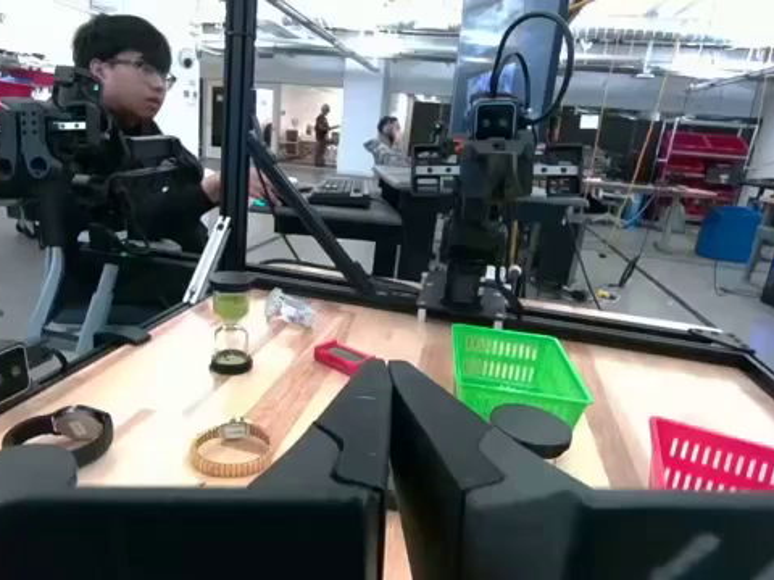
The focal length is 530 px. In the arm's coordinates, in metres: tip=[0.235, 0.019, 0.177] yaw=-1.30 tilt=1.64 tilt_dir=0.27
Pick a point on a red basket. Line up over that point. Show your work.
Red basket: pixel (703, 461)
Going straight down, the gripper lands: below the picture
Error right in the picture ≈ 0.289 m
Error up in the picture ≈ 0.247 m
Picture right, in the arm's axes = (cos(yaw), sin(yaw)) = (cos(-1.30), sin(-1.30)) = (0.267, -0.964)
Picture up, in the arm's axes = (-sin(yaw), cos(yaw)) = (0.964, 0.267)
Move = error right × picture right + error up × picture up = 0.289 × (0.267, -0.964) + 0.247 × (0.964, 0.267) = (0.315, -0.213) m
Target = tip + move = (0.235, 0.019) + (0.315, -0.213) = (0.550, -0.194) m
Length of the move = √(0.315² + (-0.213)²) = 0.380 m
Lined up before moving (within 0.02 m)? 0.380 ≥ 0.02, so no
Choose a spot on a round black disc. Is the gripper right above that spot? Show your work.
Round black disc: pixel (528, 424)
Going straight down, the gripper lands: below the picture
Error right in the picture ≈ 0.111 m
Error up in the picture ≈ 0.171 m
Picture right, in the arm's axes = (cos(yaw), sin(yaw)) = (cos(-1.30), sin(-1.30)) = (0.267, -0.964)
Picture up, in the arm's axes = (-sin(yaw), cos(yaw)) = (0.964, 0.267)
Move = error right × picture right + error up × picture up = 0.111 × (0.267, -0.964) + 0.171 × (0.964, 0.267) = (0.194, -0.061) m
Target = tip + move = (0.235, 0.019) + (0.194, -0.061) = (0.429, -0.042) m
Length of the move = √(0.194² + (-0.061)²) = 0.203 m
Lined up (within 0.02 m)? 0.203 ≥ 0.02, so no
